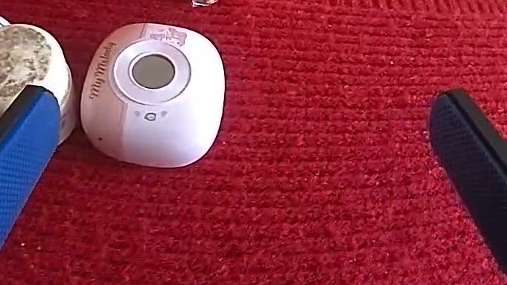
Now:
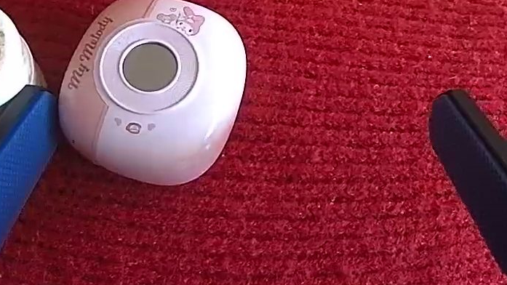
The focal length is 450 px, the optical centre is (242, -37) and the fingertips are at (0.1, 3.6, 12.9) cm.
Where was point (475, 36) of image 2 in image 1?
[431, 45]
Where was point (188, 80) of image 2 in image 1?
[184, 79]
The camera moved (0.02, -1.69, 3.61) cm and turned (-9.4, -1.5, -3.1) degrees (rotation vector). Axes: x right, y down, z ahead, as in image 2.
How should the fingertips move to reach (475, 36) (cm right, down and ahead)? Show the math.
Same point in image 1: (431, 45)
Lens distortion: large, but it has little effect on this depth
Without the rotation = (431, 45) rotated by (9.4, 1.5, 3.1) degrees = (439, -19)
Shift in y = -19 - 36 = -55 px
Pixels from centre = -19 - (-37) = 18 px
Depth = (focal length * move down - pixels from centre * move ahead) / shift = (450 * (-1.69) - 18 * 3.61) / (-55) = (-760.5 - 64.98) / (-55) = -825.48 / (-55) = 15.0 cm
Right of the camera: about 8.7 cm
Down from the camera: about 2.7 cm
From the fingertips = (right, down, depth) - fingertips = (8.7, 2.7, 15.0) - (0.1, 3.6, 12.9) = (8.6, -0.9, 2.1) cm
If I closed now, would that point be between the fingertips? no
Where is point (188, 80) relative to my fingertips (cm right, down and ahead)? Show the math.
Same point in image 1: (184, 79)
Lens distortion: small
Without the rotation = (184, 79) rotated by (9.4, 1.5, 3.1) degrees = (193, 0)
Shift in y = 0 - 80 = -80 px
Pixels from centre = 0 - (-37) = 37 px
Depth = (focal length * move down - pixels from centre * move ahead) / shift = (450 * (-1.69) - 37 * 3.61) / (-80) = (-760.5 - 133.57) / (-80) = -894.07 / (-80) = 11.2 cm
Right of the camera = (x - centre x) * depth / focal length = (188 - 242) * 11.2 / 450 = -1.3 cm
Down from the camera = (y - centre y) * depth / focal length = (80 - (-37)) * 11.2 / 450 = 2.9 cm
From the fingertips = (right, down, depth) - fingertips = (-1.3, 2.9, 11.2) - (0.1, 3.6, 12.9) = (-1.4, -0.7, -1.7) cm
If I closed now, would that point be between the fingertips? maybe
